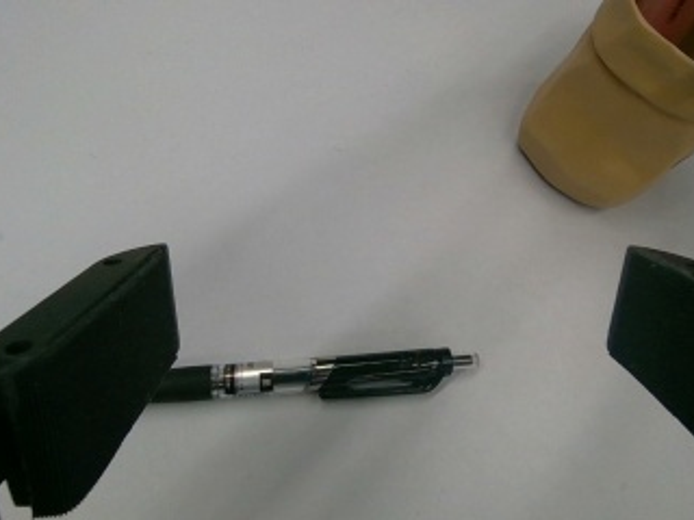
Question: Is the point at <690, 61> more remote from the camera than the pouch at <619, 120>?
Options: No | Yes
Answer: No

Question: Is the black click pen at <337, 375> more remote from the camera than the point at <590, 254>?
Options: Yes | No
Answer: No

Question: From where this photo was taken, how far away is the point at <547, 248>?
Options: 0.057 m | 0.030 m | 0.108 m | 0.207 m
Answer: 0.207 m

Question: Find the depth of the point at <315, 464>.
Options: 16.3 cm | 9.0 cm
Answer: 16.3 cm

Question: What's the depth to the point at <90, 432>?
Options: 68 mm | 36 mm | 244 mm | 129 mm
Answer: 68 mm

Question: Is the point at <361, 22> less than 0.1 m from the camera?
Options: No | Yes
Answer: No

